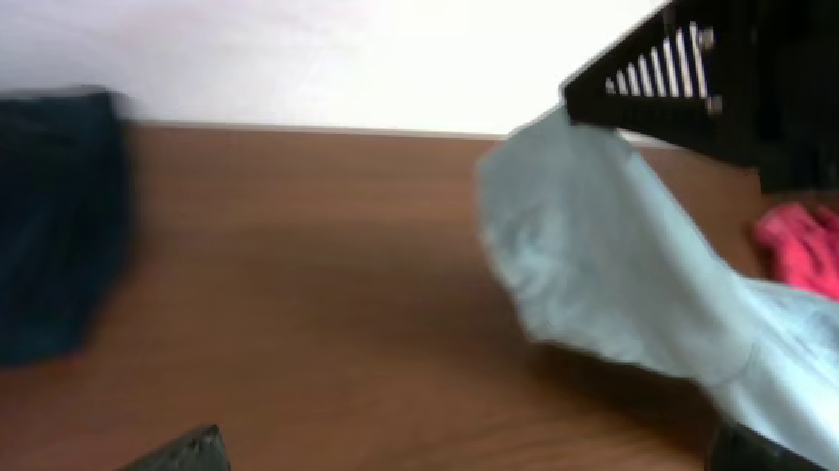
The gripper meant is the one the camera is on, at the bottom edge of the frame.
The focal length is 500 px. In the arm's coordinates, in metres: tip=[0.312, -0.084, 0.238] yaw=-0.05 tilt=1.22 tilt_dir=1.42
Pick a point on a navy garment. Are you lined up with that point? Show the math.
Navy garment: pixel (55, 151)
Going straight down, the gripper lands: below the image
Offset right in the image ≈ -0.265 m
Offset up in the image ≈ 0.266 m
Image right, in the arm's axes = (cos(yaw), sin(yaw)) = (cos(-0.05), sin(-0.05)) = (0.999, -0.050)
Image up, in the arm's axes = (-sin(yaw), cos(yaw)) = (0.050, 0.999)
Move = offset right × image right + offset up × image up = -0.265 × (0.999, -0.050) + 0.266 × (0.050, 0.999) = (-0.251, 0.279) m
Goal = tip + move = (0.312, -0.084) + (-0.251, 0.279) = (0.061, 0.195) m
Distance to move = √((-0.251)² + 0.279²) = 0.375 m
Lined up (within 0.02 m)? 0.375 ≥ 0.02, so no
